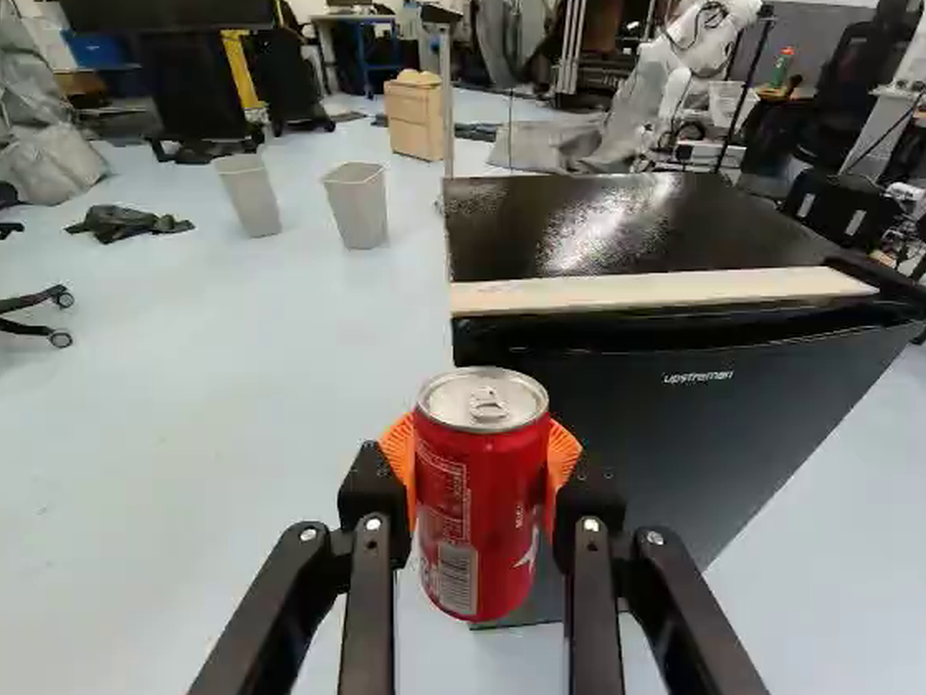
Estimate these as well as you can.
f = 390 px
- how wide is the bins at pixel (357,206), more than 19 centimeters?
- Yes
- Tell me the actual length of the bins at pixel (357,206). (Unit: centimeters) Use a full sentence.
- Based on the photo, the length of the bins at pixel (357,206) is estimated at 43.7 centimeters.
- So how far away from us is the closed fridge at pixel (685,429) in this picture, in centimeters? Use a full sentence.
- Looking through the camera, the closed fridge at pixel (685,429) is about 44.5 centimeters away.
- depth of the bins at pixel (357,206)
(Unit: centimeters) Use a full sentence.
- The bins at pixel (357,206) sits 201.7 centimeters from the camera.
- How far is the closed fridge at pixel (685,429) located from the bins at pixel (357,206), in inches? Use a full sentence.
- The actual distance between the closed fridge at pixel (685,429) and the bins at pixel (357,206) is close to 78.7 inches.
